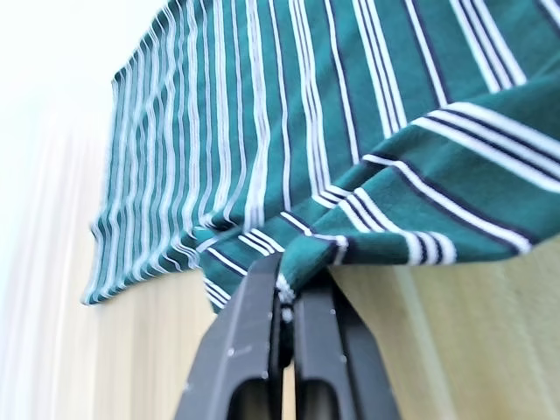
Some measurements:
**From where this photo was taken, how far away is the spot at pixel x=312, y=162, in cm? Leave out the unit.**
11.9

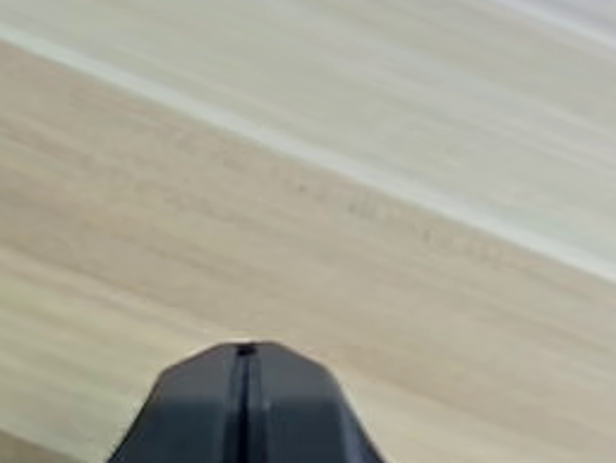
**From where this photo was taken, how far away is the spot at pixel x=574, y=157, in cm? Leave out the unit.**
20.7

